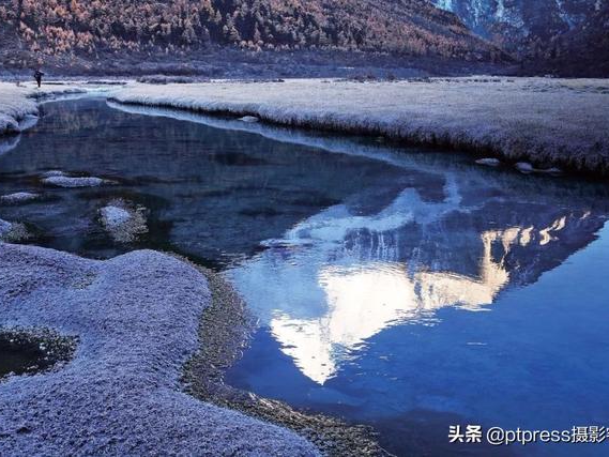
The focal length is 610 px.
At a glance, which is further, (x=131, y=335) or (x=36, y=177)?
(x=36, y=177)

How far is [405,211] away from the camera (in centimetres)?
1987

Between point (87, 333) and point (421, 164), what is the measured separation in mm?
21212

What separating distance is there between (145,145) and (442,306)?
2604 centimetres

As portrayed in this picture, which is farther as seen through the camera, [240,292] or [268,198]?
[268,198]

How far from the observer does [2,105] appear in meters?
47.1

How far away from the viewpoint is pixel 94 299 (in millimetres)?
10915

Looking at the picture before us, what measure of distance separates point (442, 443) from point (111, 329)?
17.5 ft

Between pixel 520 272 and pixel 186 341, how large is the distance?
827cm

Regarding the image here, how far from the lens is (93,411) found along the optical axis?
716cm

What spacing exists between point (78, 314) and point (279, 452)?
204 inches

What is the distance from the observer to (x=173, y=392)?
7945 mm

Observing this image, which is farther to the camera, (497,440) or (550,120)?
(550,120)

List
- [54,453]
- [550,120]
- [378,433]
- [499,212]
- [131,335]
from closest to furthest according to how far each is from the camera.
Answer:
[54,453] < [378,433] < [131,335] < [499,212] < [550,120]

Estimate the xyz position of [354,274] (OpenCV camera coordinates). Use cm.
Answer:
(113, 104, 1382)

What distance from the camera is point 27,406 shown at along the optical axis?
23.7 ft

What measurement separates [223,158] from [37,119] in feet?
83.5

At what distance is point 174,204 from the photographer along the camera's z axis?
67.5ft

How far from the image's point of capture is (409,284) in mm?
13258

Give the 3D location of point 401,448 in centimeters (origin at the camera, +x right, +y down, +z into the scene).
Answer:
(117, 265, 737)

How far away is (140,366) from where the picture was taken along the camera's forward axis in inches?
330

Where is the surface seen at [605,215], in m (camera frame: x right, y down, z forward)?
(9.58, -0.41, 19.65)

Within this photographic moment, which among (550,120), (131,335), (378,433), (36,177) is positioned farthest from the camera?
(550,120)
